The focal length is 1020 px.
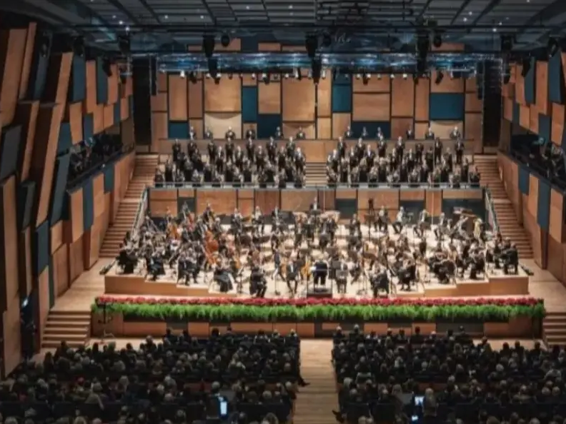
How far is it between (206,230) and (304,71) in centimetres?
893

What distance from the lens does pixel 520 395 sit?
1503 centimetres

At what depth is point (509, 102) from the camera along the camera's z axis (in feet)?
104

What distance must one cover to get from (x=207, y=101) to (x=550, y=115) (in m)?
12.0

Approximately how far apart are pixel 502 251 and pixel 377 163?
641cm

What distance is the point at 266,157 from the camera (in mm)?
30781

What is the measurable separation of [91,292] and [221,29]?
23.7ft

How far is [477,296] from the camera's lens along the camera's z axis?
24.3 meters

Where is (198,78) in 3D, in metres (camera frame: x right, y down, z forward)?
(-2.69, -4.24, 32.43)

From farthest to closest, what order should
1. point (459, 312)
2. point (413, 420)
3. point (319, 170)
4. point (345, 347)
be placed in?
point (319, 170) > point (459, 312) > point (345, 347) > point (413, 420)

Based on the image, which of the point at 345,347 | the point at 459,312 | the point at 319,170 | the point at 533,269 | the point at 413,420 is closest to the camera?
the point at 413,420

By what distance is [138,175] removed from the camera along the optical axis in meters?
32.2

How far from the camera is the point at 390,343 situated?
1900cm

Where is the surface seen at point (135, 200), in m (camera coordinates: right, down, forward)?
(-4.45, -0.33, 30.83)

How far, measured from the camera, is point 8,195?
792 inches

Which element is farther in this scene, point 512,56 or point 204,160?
point 204,160

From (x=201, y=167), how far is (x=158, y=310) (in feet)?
26.9

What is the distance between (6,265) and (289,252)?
7707 mm

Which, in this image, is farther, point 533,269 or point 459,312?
point 533,269

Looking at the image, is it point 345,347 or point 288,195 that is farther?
point 288,195

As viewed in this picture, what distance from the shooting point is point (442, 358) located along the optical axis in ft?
59.0

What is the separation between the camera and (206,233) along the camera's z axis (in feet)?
85.0

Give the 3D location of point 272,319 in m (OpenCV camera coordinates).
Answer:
(-0.24, 2.46, 23.31)
